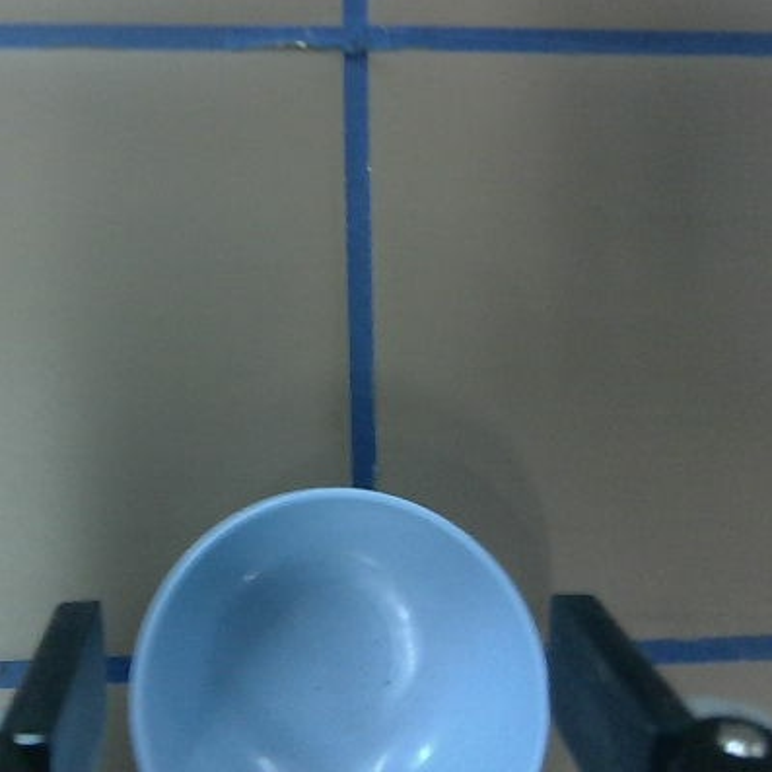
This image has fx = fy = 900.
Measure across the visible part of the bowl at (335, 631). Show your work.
Real size ~ 14.0 cm
Edge pixels: (140, 630), (535, 630)
Apparent size = 535 - 140 = 395 px
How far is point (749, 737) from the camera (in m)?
0.114
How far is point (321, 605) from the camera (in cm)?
36.3
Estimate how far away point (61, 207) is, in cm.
39.0
